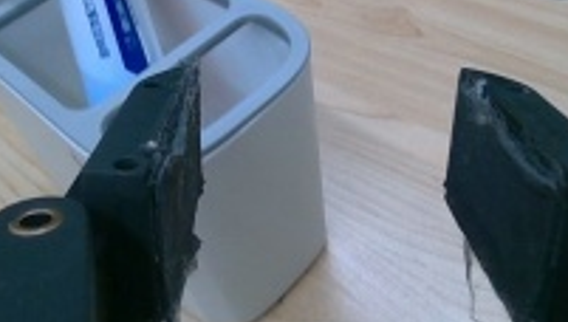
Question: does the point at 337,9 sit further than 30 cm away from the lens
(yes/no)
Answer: yes

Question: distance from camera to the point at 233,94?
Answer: 21.4 cm.

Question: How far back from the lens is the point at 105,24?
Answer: The camera is 20.5 cm from the point at 105,24.

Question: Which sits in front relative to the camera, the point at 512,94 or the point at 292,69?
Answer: The point at 512,94 is nearer the lens.

